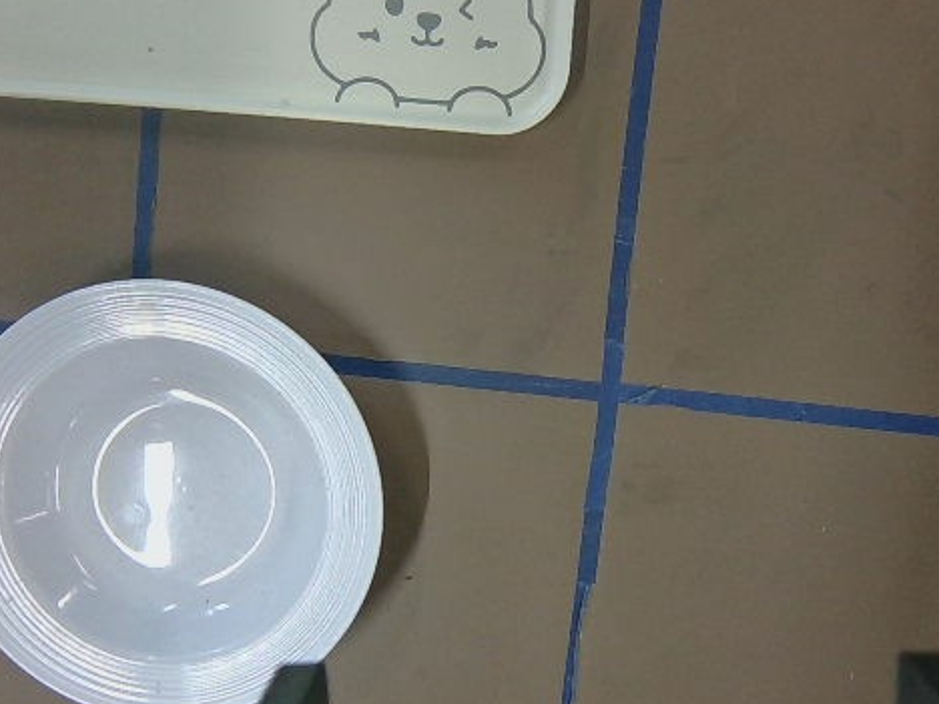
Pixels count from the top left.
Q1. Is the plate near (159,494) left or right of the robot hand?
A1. left

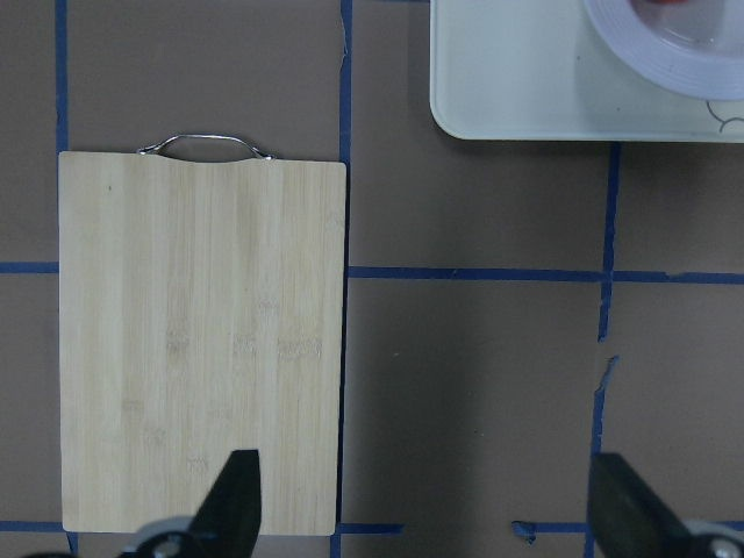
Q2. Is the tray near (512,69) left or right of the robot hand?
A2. right

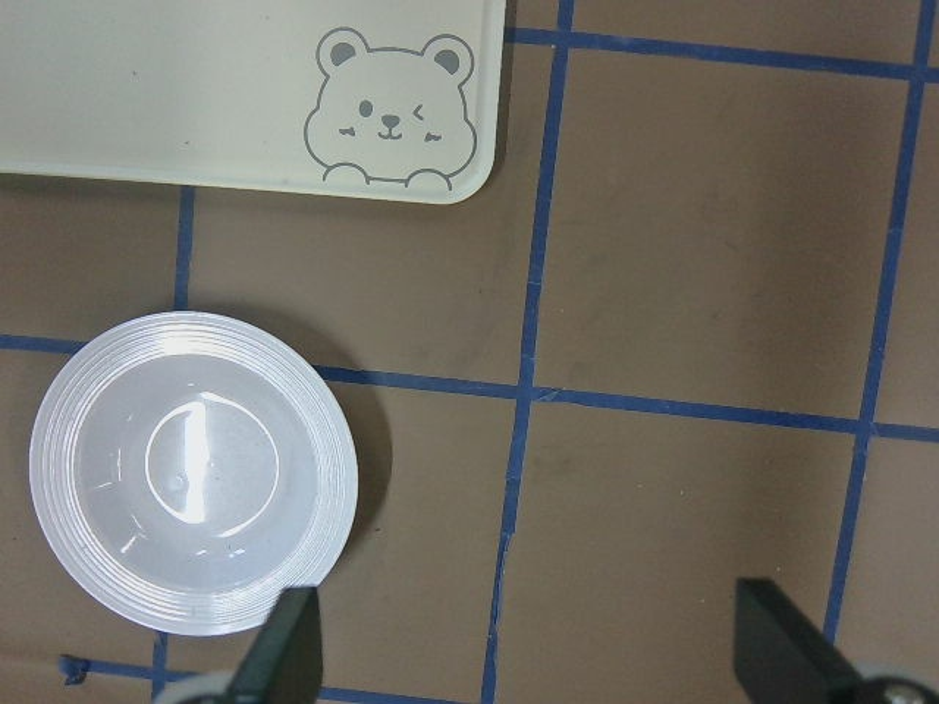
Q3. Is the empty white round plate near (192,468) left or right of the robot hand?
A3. left

